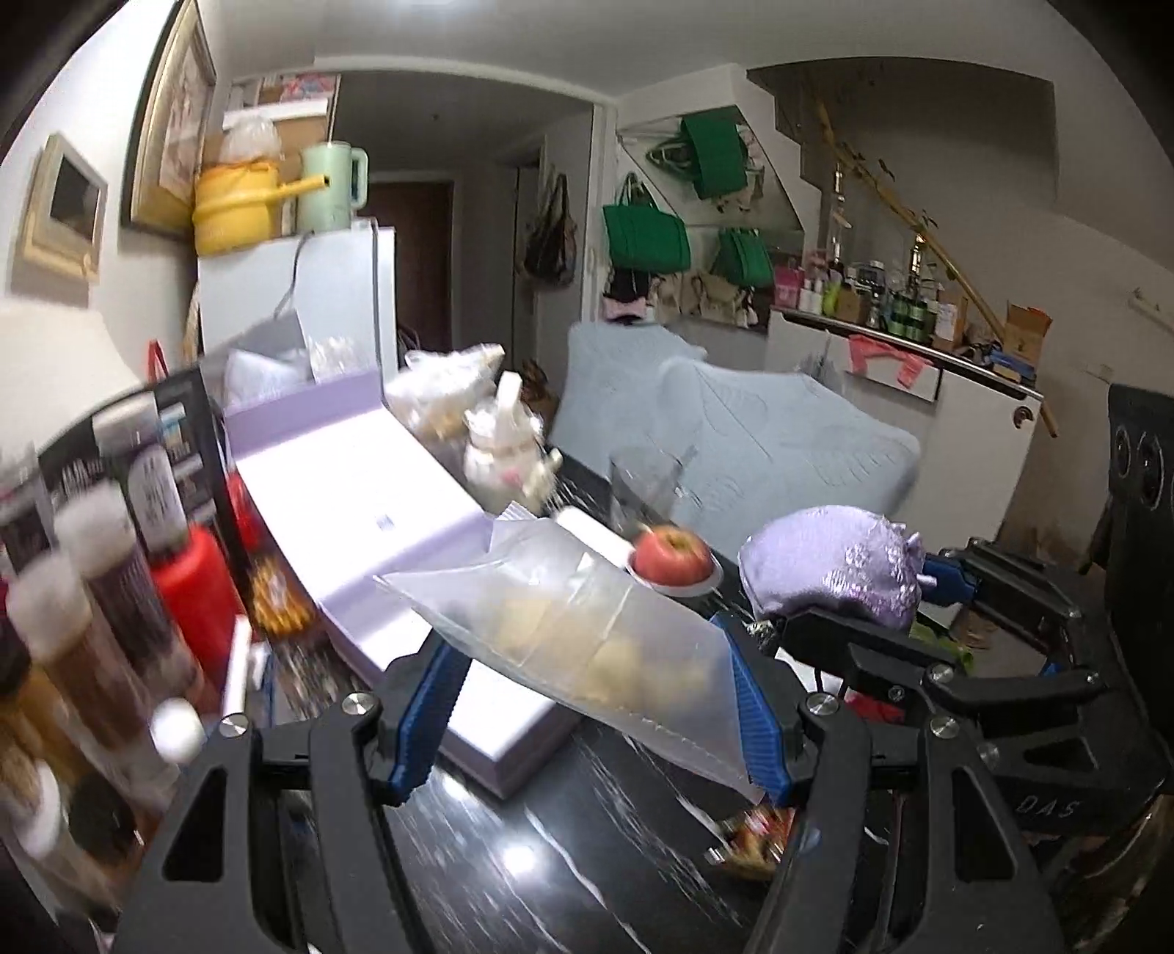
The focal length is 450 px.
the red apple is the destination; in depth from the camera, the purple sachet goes farther
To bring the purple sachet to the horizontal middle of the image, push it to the left.
